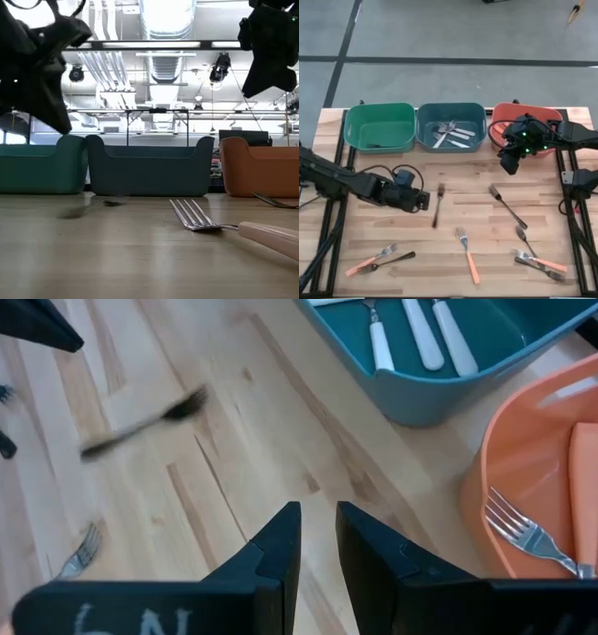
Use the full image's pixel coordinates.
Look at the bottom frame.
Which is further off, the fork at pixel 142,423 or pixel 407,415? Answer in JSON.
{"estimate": "fork at pixel 142,423"}
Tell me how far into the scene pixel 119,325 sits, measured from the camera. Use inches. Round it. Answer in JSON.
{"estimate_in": 16}
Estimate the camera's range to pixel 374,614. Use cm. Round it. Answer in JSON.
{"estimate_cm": 8}
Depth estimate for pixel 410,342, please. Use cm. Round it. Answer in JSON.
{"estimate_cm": 31}
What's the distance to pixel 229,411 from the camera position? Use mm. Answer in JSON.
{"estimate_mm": 339}
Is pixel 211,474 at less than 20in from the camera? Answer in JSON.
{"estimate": true}
